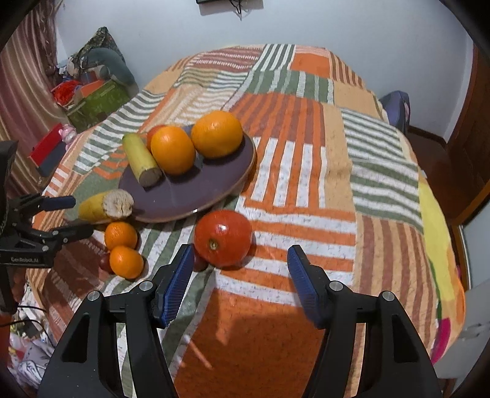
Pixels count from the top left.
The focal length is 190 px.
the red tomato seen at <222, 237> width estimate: 4.5 cm
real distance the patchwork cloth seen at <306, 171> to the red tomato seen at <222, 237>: 12.8 cm
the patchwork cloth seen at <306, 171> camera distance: 20.5 cm
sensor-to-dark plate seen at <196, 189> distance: 21.4 cm
